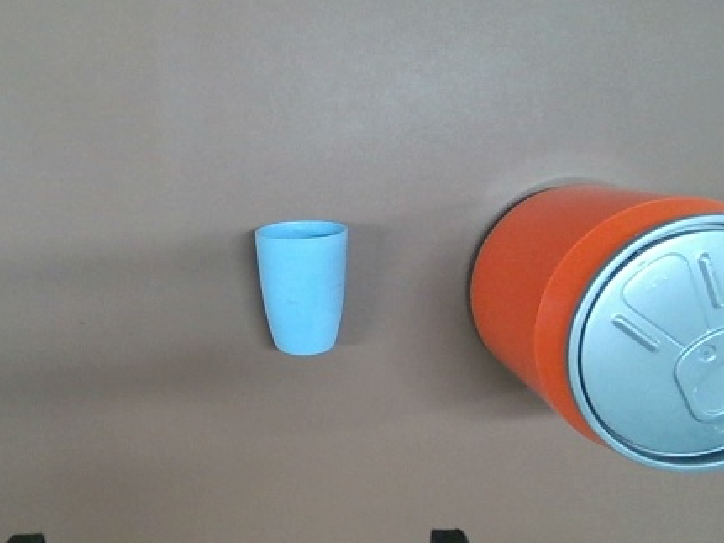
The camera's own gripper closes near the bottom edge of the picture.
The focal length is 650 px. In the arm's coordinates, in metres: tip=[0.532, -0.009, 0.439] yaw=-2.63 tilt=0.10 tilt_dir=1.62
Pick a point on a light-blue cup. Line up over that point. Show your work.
Light-blue cup: at (299, 251)
Where the gripper would land: (286, 280)
Offset right in the image ≈ 0.011 m
Offset up in the image ≈ 0.025 m
Image right, in the arm's axes = (cos(yaw), sin(yaw)) = (cos(-2.63), sin(-2.63)) = (-0.872, -0.490)
Image up, in the arm's axes = (-sin(yaw), cos(yaw)) = (0.490, -0.872)
Move = offset right × image right + offset up × image up = 0.011 × (-0.872, -0.490) + 0.025 × (0.490, -0.872) = (0.003, -0.027) m
Goal = tip + move = (0.532, -0.009) + (0.003, -0.027) = (0.535, -0.036) m
Distance to move = √(0.003² + (-0.027)²) = 0.027 m
Already lined up (within 0.02 m)? 0.027 ≥ 0.02, so no
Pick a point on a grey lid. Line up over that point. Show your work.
Grey lid: at (694, 326)
Where the gripper would land: (286, 280)
Offset right in the image ≈ 0.253 m
Offset up in the image ≈ -0.007 m
Image right, in the arm's axes = (cos(yaw), sin(yaw)) = (cos(-2.63), sin(-2.63)) = (-0.872, -0.490)
Image up, in the arm's axes = (-sin(yaw), cos(yaw)) = (0.490, -0.872)
Move = offset right × image right + offset up × image up = 0.253 × (-0.872, -0.490) + (-0.007) × (0.490, -0.872) = (-0.224, -0.118) m
Goal = tip + move = (0.532, -0.009) + (-0.224, -0.118) = (0.308, -0.127) m
Distance to move = √((-0.224)² + (-0.118)²) = 0.253 m
Already lined up (within 0.02 m)? 0.253 ≥ 0.02, so no
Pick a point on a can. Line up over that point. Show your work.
Can: at (654, 313)
Where the gripper would land: (286, 280)
Offset right in the image ≈ 0.228 m
Offset up in the image ≈ 0.002 m
Image right, in the arm's axes = (cos(yaw), sin(yaw)) = (cos(-2.63), sin(-2.63)) = (-0.872, -0.490)
Image up, in the arm's axes = (-sin(yaw), cos(yaw)) = (0.490, -0.872)
Move = offset right × image right + offset up × image up = 0.228 × (-0.872, -0.490) + 0.002 × (0.490, -0.872) = (-0.198, -0.113) m
Goal = tip + move = (0.532, -0.009) + (-0.198, -0.113) = (0.334, -0.122) m
Distance to move = √((-0.198)² + (-0.113)²) = 0.228 m
Already lined up (within 0.02 m)? 0.228 ≥ 0.02, so no
